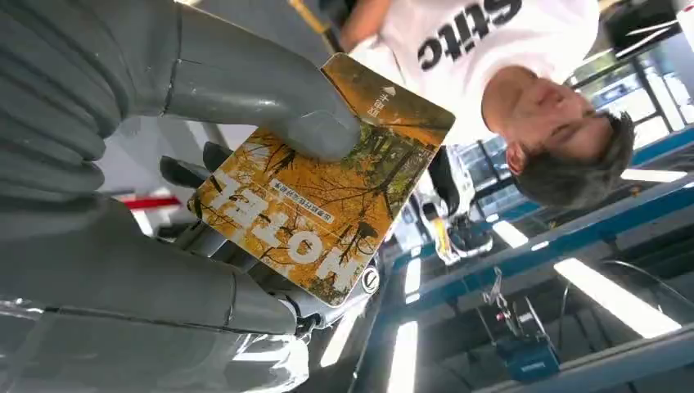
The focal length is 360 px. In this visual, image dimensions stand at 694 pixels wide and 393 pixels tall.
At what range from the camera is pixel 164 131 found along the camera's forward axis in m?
1.27

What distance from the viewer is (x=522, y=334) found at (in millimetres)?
2032

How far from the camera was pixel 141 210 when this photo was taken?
119.8cm

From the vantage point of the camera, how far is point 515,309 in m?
2.06

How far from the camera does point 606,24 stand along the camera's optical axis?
267.0 centimetres

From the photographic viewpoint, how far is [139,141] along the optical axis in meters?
1.27

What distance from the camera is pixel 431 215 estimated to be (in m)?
1.88

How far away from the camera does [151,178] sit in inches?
50.85

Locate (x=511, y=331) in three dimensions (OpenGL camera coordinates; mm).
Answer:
(954, -772, -2052)
